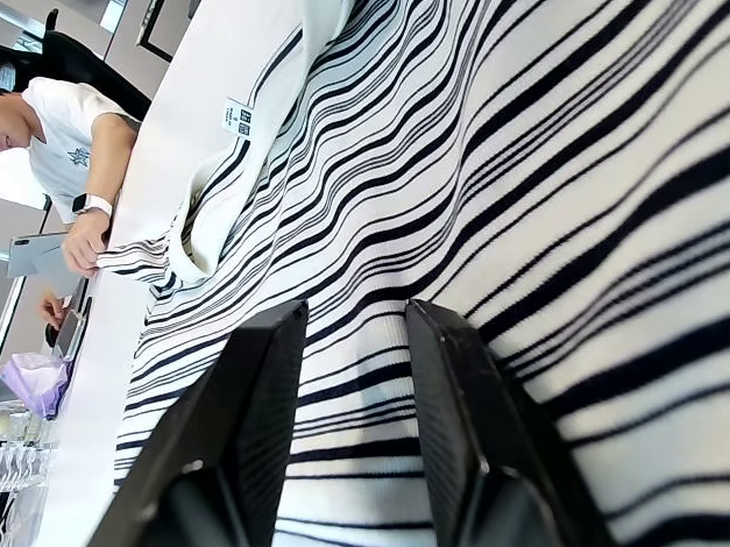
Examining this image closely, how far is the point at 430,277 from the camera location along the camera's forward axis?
10.6 centimetres

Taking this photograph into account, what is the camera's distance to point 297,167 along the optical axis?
7.73 inches

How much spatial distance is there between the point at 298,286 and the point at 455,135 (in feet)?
0.295

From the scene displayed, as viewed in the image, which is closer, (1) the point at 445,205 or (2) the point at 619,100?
(2) the point at 619,100

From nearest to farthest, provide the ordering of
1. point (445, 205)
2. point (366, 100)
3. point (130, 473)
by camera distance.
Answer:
point (130, 473) < point (445, 205) < point (366, 100)

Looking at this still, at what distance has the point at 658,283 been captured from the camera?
0.208 feet

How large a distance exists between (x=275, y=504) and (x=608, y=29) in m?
0.129

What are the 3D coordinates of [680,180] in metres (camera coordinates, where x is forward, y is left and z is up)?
(0.066, -0.058, 0.017)

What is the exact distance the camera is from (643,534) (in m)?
0.056

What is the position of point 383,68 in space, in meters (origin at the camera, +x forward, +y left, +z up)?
(0.162, -0.008, 0.090)

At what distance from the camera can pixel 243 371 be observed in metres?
0.064

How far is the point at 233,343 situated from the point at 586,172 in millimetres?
84

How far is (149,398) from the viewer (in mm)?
253

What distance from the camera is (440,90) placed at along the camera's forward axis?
127 millimetres

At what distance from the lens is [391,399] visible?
0.102 metres

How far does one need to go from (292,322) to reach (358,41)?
160mm

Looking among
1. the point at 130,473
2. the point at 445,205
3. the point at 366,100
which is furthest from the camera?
the point at 366,100

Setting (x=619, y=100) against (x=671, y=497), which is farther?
(x=619, y=100)

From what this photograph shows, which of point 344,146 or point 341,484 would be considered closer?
point 341,484

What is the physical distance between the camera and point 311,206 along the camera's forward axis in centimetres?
17.3

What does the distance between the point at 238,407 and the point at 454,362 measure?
39 millimetres

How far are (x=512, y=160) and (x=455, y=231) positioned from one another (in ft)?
0.076

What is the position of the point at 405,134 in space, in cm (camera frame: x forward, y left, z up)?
(13.7, -1.5, 5.3)
